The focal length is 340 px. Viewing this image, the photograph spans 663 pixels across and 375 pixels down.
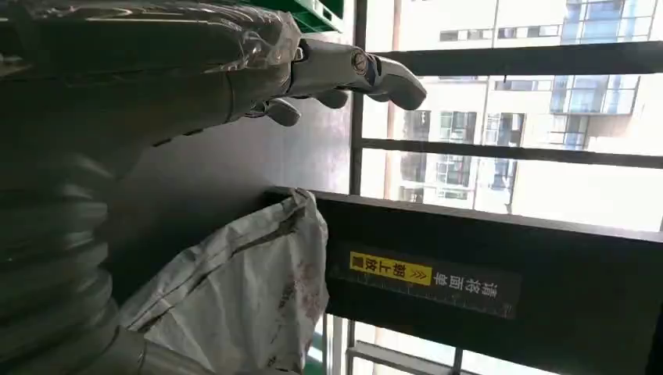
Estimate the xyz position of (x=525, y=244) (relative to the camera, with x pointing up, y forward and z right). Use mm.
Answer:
(-55, 329, 186)

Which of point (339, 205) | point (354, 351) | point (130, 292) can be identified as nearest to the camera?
point (130, 292)

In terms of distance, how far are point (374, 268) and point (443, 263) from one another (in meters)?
0.078

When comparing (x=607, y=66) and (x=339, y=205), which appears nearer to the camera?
(x=339, y=205)

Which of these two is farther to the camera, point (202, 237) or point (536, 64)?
point (536, 64)

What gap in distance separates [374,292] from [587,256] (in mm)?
215

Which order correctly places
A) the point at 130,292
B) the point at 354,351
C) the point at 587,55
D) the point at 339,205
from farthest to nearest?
1. the point at 354,351
2. the point at 587,55
3. the point at 339,205
4. the point at 130,292

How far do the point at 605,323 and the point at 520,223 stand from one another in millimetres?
114

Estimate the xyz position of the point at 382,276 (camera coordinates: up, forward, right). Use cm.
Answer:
(-10.2, 38.7, 5.3)

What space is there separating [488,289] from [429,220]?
9.1 cm

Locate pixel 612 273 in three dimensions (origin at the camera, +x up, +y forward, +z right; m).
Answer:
(-0.077, 0.303, 0.253)

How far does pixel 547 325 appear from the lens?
1.066 ft

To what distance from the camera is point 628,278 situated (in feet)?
0.980

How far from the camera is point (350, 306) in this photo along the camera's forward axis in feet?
1.335

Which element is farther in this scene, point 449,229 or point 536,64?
point 536,64

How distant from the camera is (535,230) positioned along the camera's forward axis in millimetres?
325

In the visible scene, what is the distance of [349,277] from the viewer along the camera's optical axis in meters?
0.404

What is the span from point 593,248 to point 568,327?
0.081 metres

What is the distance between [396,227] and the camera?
37.6 cm

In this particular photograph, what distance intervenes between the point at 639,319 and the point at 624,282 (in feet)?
0.112

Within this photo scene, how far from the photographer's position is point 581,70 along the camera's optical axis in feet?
6.020

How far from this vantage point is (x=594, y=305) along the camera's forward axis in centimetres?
31.0

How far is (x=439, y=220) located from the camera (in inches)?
14.09
